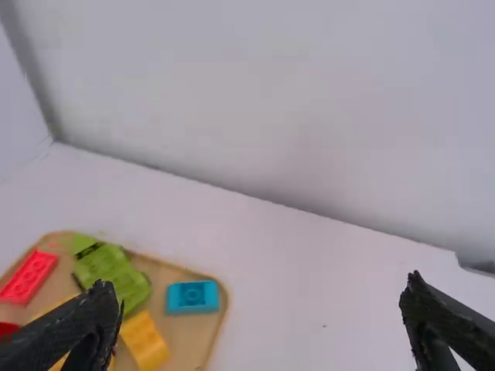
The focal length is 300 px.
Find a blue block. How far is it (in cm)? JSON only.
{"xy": [192, 296], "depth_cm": 35.5}
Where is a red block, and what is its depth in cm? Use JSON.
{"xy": [30, 277], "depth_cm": 36.1}
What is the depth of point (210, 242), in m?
0.437
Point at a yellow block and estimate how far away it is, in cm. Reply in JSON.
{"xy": [145, 340], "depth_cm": 31.3}
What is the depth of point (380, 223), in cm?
50.3
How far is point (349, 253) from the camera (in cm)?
45.2
